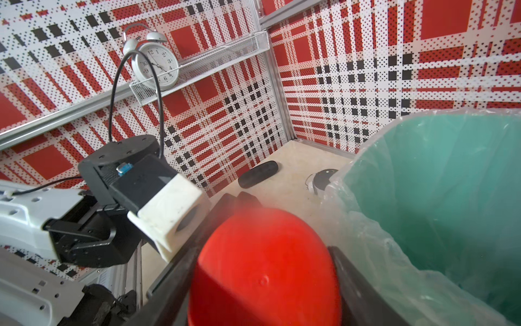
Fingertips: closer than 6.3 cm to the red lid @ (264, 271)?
Yes.

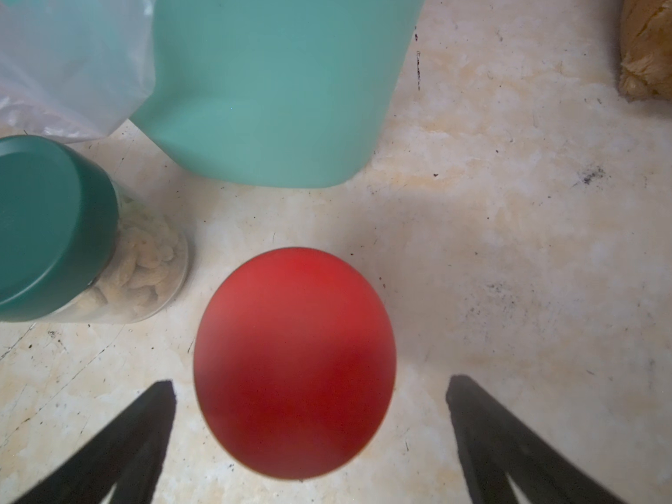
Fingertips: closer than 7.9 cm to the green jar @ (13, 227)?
No.

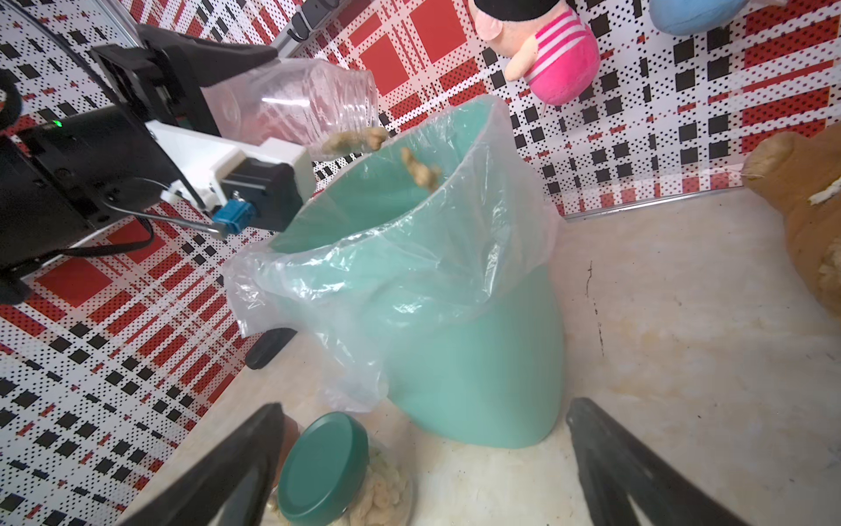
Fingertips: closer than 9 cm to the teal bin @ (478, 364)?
No.

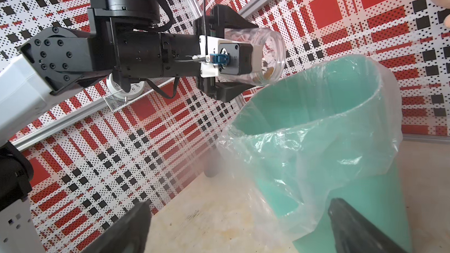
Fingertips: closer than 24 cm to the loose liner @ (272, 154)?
Yes.

